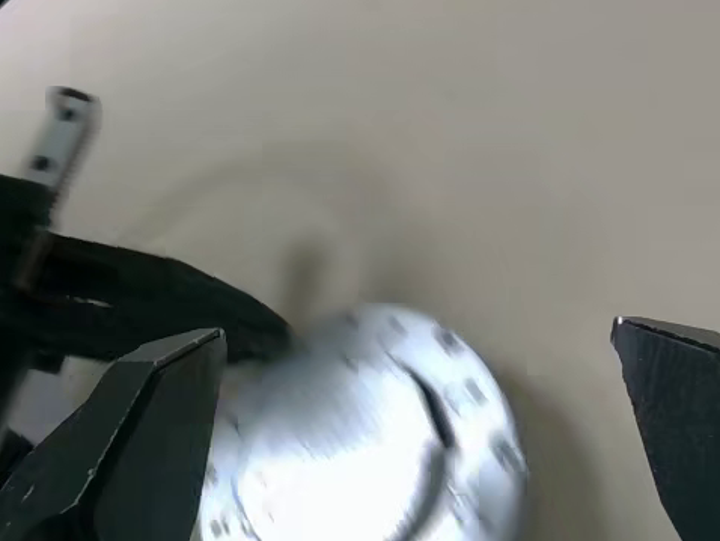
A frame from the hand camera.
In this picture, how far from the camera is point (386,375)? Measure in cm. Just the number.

16.7

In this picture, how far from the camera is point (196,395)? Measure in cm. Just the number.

8.9

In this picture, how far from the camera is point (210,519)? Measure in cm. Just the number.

17.0

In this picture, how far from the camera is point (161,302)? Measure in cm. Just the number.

16.5

